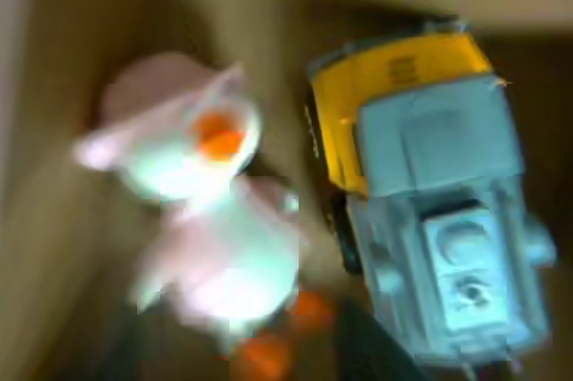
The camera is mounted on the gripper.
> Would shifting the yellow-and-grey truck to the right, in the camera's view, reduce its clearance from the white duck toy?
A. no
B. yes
A
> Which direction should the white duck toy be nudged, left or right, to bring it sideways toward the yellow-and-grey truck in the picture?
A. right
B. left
A
